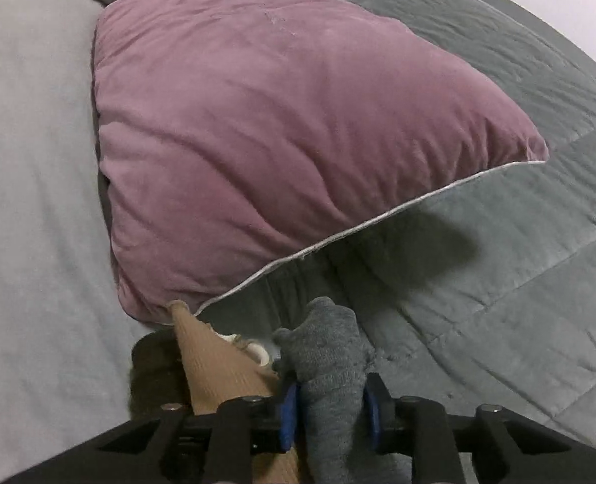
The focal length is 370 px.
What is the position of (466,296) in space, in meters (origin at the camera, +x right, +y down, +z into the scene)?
(0.185, 0.057, 0.380)

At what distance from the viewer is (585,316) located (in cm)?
32.2

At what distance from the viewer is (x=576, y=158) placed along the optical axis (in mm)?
419

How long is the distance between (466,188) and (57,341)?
1.530ft

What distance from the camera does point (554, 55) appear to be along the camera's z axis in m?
0.508

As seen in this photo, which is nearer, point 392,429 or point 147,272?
point 392,429

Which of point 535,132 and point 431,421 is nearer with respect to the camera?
point 431,421

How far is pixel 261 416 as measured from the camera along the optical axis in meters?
0.092

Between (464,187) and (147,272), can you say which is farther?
(464,187)

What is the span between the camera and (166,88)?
312 millimetres

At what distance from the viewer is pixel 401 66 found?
0.287 m

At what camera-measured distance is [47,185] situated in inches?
9.96

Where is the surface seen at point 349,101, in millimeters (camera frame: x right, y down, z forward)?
(38, -110, 275)

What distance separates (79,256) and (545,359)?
0.443 meters

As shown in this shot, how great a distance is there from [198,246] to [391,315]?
24.4 cm

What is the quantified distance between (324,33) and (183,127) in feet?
0.526

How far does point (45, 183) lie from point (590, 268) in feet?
1.867

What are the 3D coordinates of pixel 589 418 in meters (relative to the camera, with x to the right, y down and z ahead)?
(0.299, 0.173, 0.264)

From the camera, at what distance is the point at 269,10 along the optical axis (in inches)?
14.70

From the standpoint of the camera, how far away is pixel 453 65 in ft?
0.974

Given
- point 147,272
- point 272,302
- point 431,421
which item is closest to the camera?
point 431,421

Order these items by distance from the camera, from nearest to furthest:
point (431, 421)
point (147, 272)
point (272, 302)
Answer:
point (431, 421) → point (147, 272) → point (272, 302)

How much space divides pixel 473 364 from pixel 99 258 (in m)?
0.365
